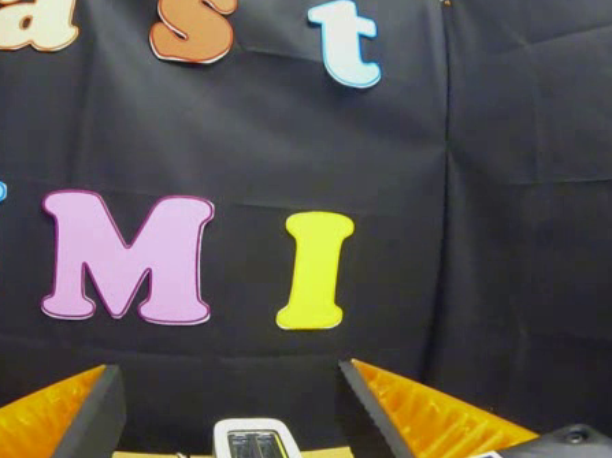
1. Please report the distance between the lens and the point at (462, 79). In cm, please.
Approximately 116.4 cm
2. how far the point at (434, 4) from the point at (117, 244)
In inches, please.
Approximately 49.3 in
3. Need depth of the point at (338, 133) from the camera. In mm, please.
Approximately 1085 mm
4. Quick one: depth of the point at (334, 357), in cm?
Approximately 106.7 cm
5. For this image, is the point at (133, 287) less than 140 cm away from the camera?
Yep
